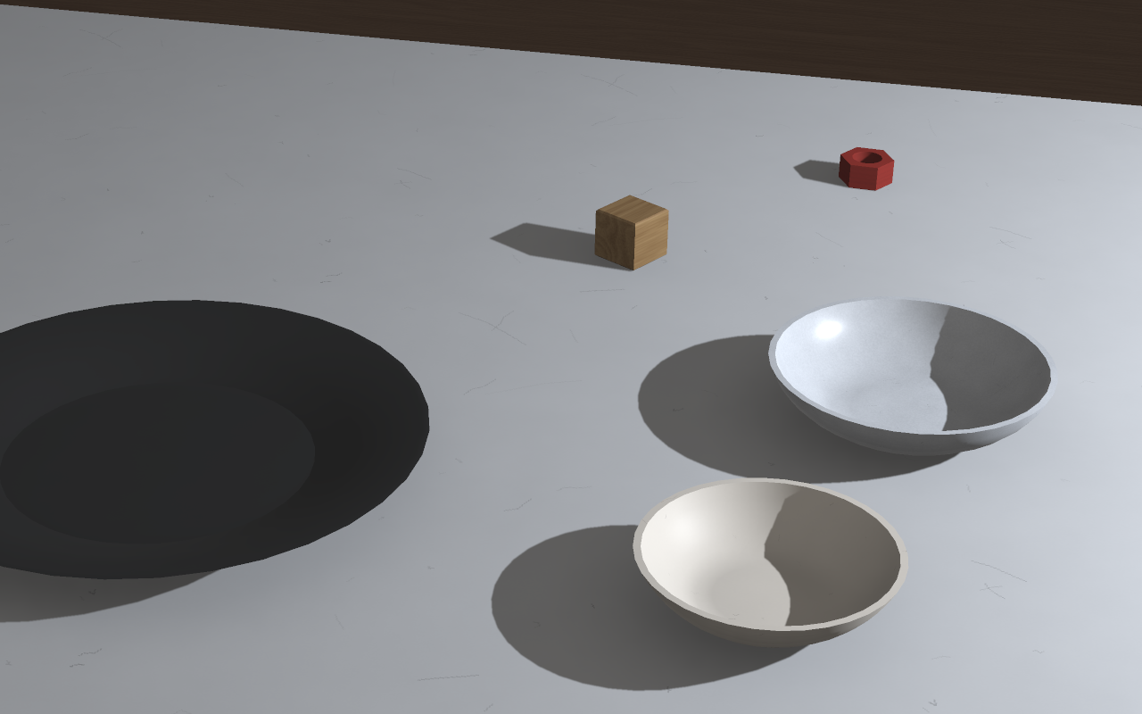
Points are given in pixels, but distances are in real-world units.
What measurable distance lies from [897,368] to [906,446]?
95 millimetres

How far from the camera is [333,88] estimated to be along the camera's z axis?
1310 mm

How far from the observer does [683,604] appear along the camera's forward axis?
0.806 metres

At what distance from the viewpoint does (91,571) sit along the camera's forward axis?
82.7cm

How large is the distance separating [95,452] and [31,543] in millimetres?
82

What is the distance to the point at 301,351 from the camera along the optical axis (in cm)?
99.3

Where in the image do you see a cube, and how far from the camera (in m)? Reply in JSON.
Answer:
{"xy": [631, 232], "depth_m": 1.095}

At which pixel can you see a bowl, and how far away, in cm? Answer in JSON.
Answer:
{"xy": [770, 560], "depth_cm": 87.1}

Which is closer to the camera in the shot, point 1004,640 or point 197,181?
point 1004,640

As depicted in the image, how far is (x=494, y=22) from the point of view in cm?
400.2

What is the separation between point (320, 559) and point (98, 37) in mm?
611

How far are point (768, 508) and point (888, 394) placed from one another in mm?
134

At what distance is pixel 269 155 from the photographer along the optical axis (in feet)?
4.006

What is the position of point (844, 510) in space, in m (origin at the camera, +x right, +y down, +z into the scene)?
(0.108, 0.061, 0.871)

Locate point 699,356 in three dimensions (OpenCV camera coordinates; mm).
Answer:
(60, 0, 1027)

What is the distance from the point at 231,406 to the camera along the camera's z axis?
969 millimetres

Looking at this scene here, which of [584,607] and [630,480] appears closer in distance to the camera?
[584,607]

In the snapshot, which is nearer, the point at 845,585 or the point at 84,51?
the point at 845,585

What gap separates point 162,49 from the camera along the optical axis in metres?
1.361
